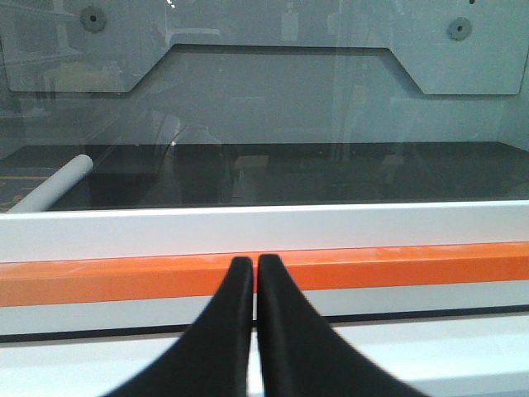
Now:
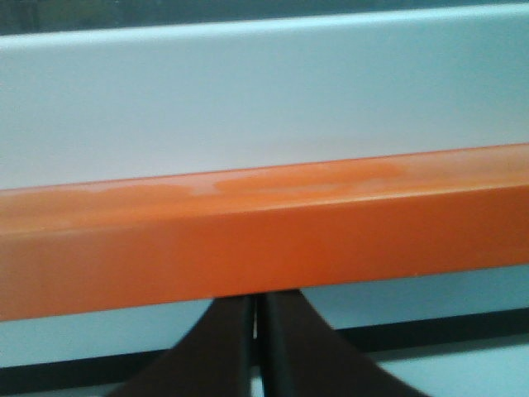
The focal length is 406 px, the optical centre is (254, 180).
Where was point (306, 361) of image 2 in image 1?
on the gripper
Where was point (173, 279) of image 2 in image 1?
[210, 273]
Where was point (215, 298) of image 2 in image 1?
on the gripper
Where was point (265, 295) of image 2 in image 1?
on the gripper
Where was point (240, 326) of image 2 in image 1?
on the gripper
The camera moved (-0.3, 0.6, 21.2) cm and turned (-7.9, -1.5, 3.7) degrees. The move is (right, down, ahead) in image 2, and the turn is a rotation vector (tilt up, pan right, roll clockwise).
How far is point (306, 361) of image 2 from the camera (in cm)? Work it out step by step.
Match in image 1: it moves with the camera, so can't triangulate
Estimated depth ≈ 6.7 cm
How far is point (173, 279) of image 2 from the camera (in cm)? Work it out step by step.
Match in image 1: (210, 273)
Lens distortion: small
Without the rotation = (210, 273) rotated by (7.9, 1.5, -3.7) degrees = (226, 218)
Shift in y = 218 - 279 = -61 px
Pixels from centre = 218 - 180 = 38 px
Depth = (focal length · move down - pixels from centre · move ahead) / shift = (406 · 0.6 - 38 · 21.2) / (-61) = (243.6 - 805.6) / (-61) = -562 / (-61) = 9.2 cm
